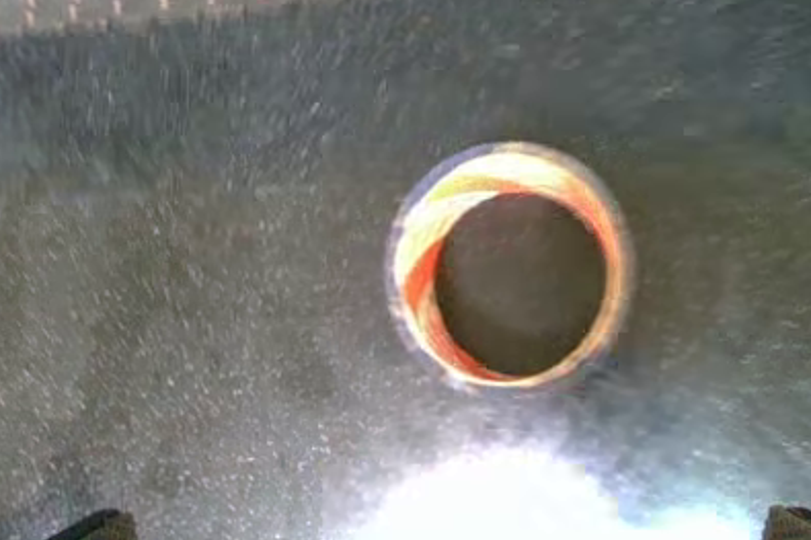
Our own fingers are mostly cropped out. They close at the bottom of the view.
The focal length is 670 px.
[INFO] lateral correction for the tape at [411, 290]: left: 0.7 inches
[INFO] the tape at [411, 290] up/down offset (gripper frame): down: 1.6 inches
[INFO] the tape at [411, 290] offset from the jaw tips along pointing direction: 6.2 inches
